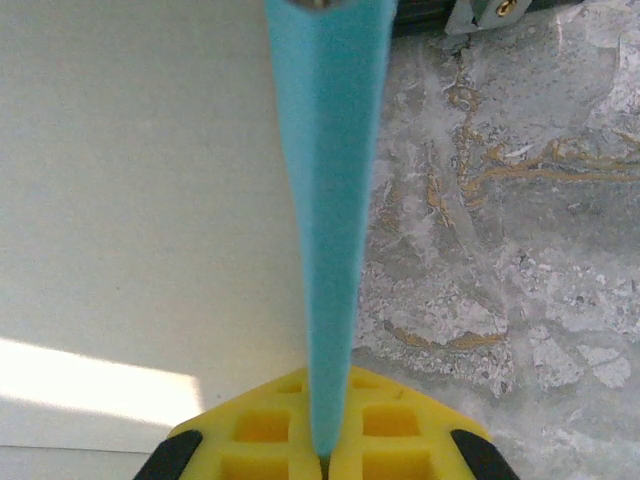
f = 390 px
What is the true 3D distance from the white panel located at column 130, row 200 to the surface at column 5, row 322? [inches] Answer: approx. 2.2 in
What's the distance from my viewpoint to the white panel located at column 130, row 200? [inches] Answer: approx. 5.1 in
How far away from the viewer does the surface at column 490, row 237 sit? [inches] Answer: approx. 5.2 in
Depth estimate for the surface at column 471, row 219, please. [inches] Answer: approx. 5.3 in
depth of the surface at column 137, row 244
[inches] Answer: approx. 5.1 in
Where along the depth axis is the surface at column 272, row 269, counting from the camera? [inches] Answer: approx. 5.1 in
